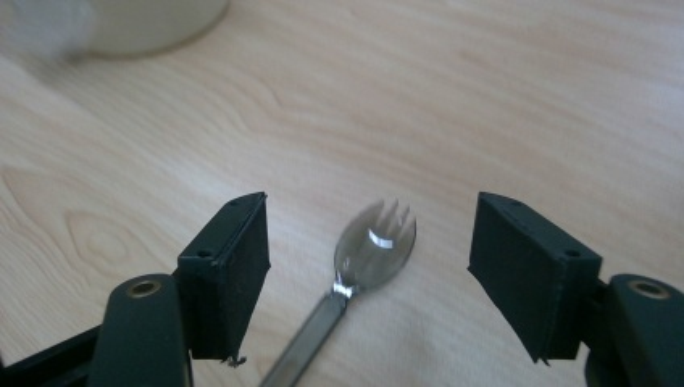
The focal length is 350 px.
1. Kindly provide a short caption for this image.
A spork rests between the open jaws of a black gripper.
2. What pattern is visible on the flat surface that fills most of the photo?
Light wood grain
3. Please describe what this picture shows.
A greyish, shiny spork lies on a pale wood-grain surface between two black gripper fingers, with part of a blurry, pale rounded object at the upper left.
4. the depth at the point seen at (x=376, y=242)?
approx. 165mm
